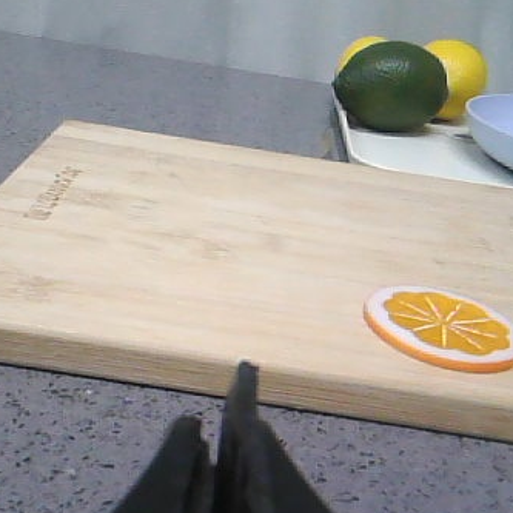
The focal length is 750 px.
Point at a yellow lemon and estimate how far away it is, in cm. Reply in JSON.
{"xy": [461, 57], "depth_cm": 62.0}
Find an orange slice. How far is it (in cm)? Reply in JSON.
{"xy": [444, 328], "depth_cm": 27.6}
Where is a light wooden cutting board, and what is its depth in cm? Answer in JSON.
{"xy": [136, 258], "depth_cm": 30.2}
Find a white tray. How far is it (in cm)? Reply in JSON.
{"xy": [439, 150], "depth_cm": 56.9}
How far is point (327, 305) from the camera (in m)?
0.289
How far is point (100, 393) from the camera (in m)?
0.247
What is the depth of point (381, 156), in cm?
53.2
